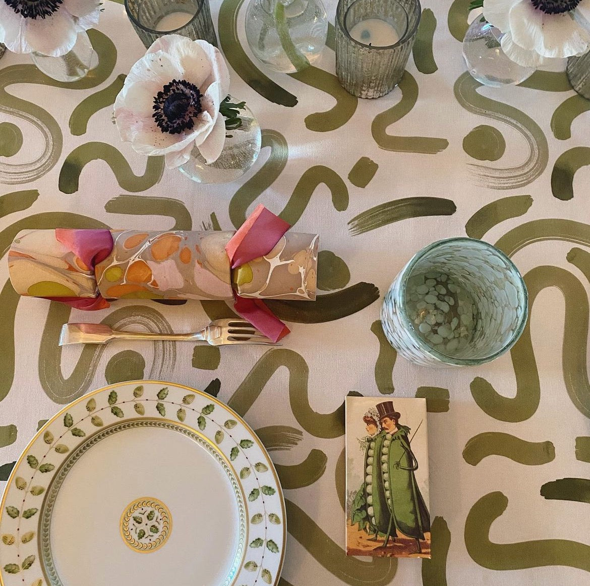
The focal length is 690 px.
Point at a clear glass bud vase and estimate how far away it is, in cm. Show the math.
Pixel: (69, 61)
Endpoints: (39, 69), (96, 54)
Size in pixels = √((96 − 39)² + (69 − 54)²) = 59 px
Real size ≈ 5.0 cm
Distance = focal length × real size ÷ size in pixels = 690 × 5.0 ÷ 59 = 58.5 cm
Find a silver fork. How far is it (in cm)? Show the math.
Pixel: (205, 335)
Endpoints: (61, 333), (280, 344)
Size in pixels = √((280 − 61)² + (344 − 333)²) = 219 px
Real size ≈ 17.2 cm
Distance = focal length × real size ÷ size in pixels = 690 × 17.2 ÷ 219 = 54.2 cm
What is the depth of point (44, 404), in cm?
53.9
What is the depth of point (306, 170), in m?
0.575
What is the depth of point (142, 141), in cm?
47.3
